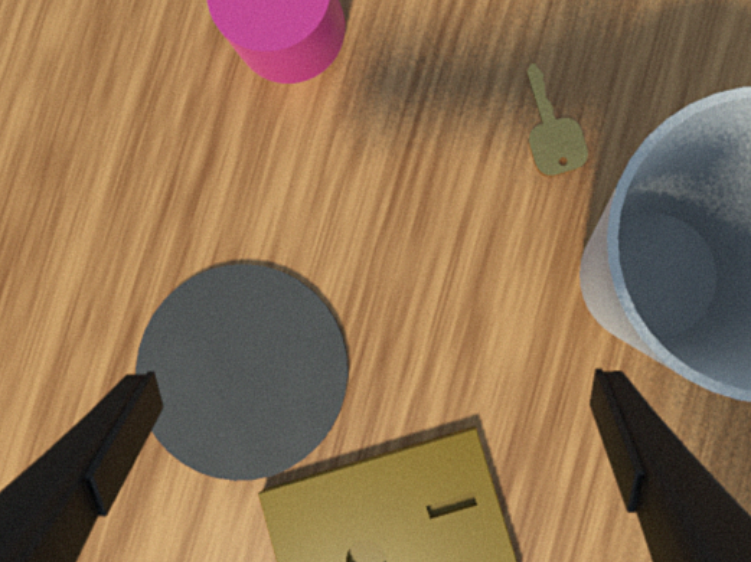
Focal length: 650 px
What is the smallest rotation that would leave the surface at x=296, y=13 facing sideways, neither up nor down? 90 degrees
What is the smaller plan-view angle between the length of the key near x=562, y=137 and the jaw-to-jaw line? 74 degrees
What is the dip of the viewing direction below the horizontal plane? 81 degrees
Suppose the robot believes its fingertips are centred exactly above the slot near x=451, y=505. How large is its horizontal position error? 2.6 in
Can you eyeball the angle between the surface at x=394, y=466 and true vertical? 90 degrees
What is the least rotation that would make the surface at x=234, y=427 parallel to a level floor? 0 degrees
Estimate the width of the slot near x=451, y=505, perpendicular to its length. 0.2 in
